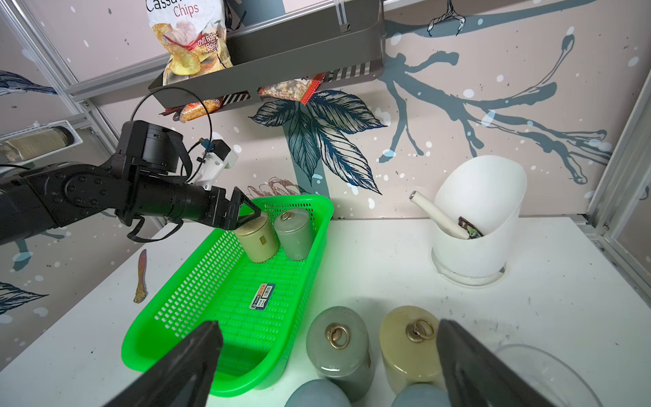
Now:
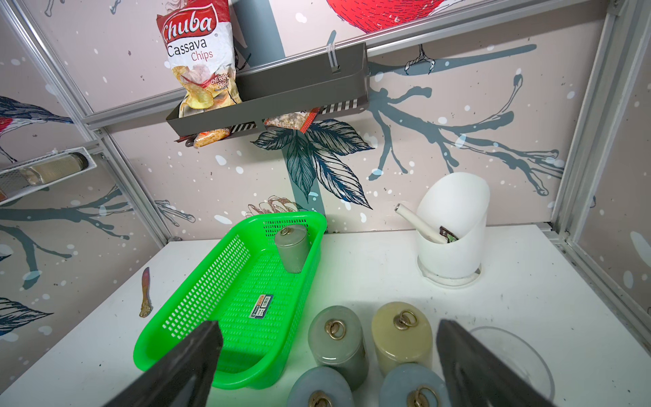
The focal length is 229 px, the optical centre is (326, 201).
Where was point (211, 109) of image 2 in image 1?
[197, 75]
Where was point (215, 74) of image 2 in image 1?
[202, 34]
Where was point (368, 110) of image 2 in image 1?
[381, 80]
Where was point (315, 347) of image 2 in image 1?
[315, 356]
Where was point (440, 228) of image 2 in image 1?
[460, 219]
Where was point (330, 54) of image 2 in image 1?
[338, 7]
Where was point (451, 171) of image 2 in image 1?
[474, 154]
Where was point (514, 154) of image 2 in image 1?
[551, 135]
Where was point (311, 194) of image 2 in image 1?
[315, 177]
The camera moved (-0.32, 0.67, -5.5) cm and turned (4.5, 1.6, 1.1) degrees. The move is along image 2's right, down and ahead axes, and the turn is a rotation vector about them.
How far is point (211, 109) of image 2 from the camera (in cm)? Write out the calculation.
Match in image 1: (197, 75)
Lens distortion: small, but non-square pixels can throw off triangulation
Depth ≈ 43.4 cm
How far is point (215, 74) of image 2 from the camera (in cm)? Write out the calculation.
Match in image 1: (202, 34)
Lens distortion: small, but non-square pixels can throw off triangulation
Depth ≈ 44.7 cm
